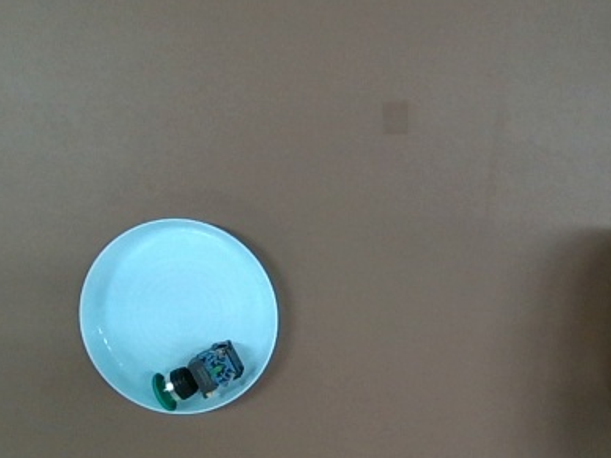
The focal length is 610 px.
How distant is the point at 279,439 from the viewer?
0.586 meters

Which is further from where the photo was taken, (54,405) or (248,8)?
(54,405)

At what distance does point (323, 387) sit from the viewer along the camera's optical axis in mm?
580

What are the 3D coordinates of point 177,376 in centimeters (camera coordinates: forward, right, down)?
(56.1, -11.7, 13.6)

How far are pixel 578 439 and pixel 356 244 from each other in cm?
28.8

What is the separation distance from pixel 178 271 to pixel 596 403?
41.9 centimetres

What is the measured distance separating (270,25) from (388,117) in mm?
134

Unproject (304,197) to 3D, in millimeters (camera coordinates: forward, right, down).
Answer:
(571, 0, -29)

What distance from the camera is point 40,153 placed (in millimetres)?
588

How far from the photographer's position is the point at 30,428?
1.984 feet

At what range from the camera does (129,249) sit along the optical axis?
581 millimetres

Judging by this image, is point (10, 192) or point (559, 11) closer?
point (559, 11)

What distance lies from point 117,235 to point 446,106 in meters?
0.328

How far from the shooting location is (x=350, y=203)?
568 millimetres

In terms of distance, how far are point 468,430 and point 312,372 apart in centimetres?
16.2

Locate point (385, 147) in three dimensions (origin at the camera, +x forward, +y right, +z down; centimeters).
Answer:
(56.2, 7.4, -7.5)

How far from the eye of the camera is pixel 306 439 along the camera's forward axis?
1.915 feet

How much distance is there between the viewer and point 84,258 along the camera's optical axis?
591 mm

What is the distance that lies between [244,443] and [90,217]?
0.260 meters

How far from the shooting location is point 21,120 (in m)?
0.588

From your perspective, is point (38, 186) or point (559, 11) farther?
point (38, 186)
